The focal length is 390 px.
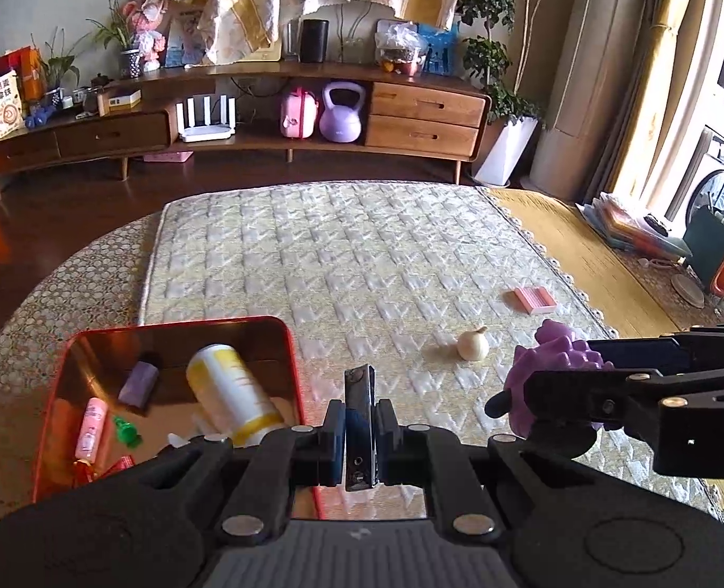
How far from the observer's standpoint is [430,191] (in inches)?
24.51

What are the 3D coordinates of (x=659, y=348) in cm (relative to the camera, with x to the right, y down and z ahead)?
(14.2, 2.4, 14.8)

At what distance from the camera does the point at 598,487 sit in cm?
5.9

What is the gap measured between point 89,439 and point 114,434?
0.092 feet

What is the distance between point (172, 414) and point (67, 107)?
76.25 inches

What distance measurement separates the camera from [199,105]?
150.6 cm

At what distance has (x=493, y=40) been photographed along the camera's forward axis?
1.497m

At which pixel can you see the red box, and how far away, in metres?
(290, 365), 0.275 metres

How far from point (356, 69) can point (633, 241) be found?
54.76 inches

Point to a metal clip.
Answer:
(359, 391)

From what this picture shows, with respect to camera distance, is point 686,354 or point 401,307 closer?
point 686,354

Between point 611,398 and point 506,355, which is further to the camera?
point 506,355

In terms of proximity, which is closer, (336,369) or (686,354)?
(686,354)

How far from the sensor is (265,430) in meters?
0.228

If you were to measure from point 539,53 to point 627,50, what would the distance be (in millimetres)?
451

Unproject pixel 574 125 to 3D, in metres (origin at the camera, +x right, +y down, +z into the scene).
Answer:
(0.998, -0.808, 1.545)

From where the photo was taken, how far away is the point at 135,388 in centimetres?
26.8

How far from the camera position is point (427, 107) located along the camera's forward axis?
151.0cm

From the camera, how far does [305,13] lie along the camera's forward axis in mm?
1327
